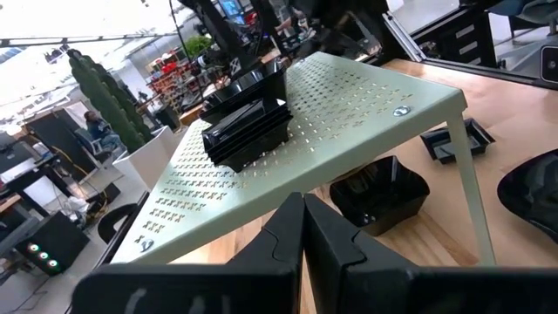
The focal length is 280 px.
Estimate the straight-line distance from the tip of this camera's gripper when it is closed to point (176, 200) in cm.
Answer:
15.0

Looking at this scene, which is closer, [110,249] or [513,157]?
[513,157]

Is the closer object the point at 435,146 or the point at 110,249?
the point at 435,146

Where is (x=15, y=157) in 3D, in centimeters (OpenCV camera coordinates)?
(-325.1, -2.8, 341.7)

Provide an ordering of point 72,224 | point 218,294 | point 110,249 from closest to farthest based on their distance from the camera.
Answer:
point 218,294 < point 110,249 < point 72,224

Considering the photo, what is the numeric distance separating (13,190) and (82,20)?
7.899ft

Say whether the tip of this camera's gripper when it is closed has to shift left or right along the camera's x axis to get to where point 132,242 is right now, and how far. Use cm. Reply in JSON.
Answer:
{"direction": "left", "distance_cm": 11.6}

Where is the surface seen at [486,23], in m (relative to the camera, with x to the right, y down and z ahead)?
(0.511, -0.338, 0.696)

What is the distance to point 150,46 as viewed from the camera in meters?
4.098

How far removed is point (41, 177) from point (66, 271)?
1311mm

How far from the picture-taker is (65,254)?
128.35 inches

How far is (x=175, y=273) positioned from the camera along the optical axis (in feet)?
0.111

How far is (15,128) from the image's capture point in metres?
3.508

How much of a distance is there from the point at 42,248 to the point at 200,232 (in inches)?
158.64

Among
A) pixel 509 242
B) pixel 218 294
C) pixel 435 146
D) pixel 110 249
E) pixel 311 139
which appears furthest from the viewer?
pixel 110 249

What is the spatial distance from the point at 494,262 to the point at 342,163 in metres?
0.141

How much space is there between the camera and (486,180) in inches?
11.58

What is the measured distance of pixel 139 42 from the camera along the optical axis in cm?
407.2

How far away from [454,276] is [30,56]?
5.280 metres

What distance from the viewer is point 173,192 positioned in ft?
0.792

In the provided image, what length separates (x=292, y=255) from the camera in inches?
2.40

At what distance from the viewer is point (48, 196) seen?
3640mm

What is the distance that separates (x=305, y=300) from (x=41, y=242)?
3.990 metres

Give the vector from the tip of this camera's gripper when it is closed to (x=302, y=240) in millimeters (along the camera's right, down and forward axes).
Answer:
(-5, 1, -38)

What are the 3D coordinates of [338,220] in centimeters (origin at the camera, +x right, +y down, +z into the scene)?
(1.7, 1.7, 8.1)

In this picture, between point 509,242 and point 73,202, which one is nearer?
point 509,242

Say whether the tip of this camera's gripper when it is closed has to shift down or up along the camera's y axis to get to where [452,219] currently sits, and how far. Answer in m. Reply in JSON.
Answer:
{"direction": "down", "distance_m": 0.040}
